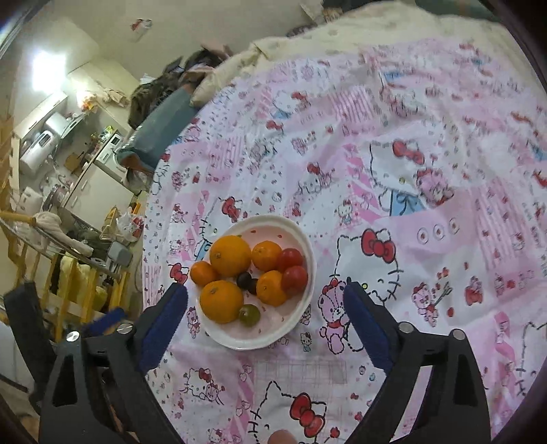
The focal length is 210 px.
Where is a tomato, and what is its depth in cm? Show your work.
Pixel: (289, 258)
Endpoints: (277, 263), (300, 254)
Apparent size = sqrt((300 - 277)^2 + (263 - 254)^2) = 25 px
Actual size: about 3.2 cm
Depth = focal length * actual size / apparent size = 210 * 3.2 / 25 = 26.9 cm
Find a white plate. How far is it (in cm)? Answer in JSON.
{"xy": [278, 321], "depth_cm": 24.4}
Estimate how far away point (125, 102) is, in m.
2.094
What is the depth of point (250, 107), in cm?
51.0
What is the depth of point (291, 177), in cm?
35.1
